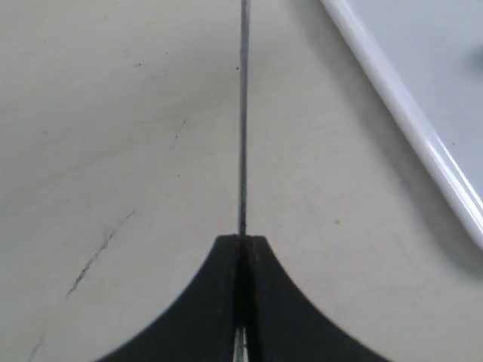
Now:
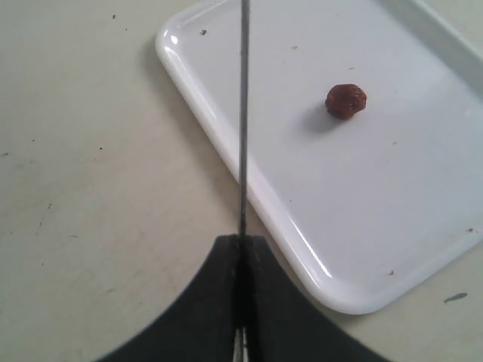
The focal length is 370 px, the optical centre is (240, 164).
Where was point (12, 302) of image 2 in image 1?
[148, 210]
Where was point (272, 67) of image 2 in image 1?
out of view
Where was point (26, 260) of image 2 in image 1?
[162, 172]
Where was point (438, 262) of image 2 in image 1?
out of view
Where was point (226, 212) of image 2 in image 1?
[374, 148]
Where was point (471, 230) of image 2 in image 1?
out of view
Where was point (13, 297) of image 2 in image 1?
[150, 206]
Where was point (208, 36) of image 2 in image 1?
out of view
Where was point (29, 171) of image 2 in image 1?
[162, 84]
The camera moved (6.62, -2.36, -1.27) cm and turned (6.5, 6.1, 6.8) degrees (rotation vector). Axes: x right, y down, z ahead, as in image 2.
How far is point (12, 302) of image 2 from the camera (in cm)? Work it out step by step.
Match in image 1: (148, 210)
Lens distortion: small
Without the rotation = (148, 210) rotated by (-6.5, -6.1, -6.8) degrees = (111, 269)
Parallax in x = 111 - 12 = 99 px
Pixels from centre = 111 - 240 = -129 px
Depth = (focal length · move right - pixels from centre · move ahead) / parallax = (370 · 6.62 - (-129) · (-1.27)) / 99 = (2449.4 - 163.83) / 99 = 2285.57 / 99 = 23.1 cm
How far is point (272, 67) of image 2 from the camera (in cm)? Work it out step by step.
Match in image 1: out of view, so can't triangulate
Estimated depth ≈ 28.8 cm
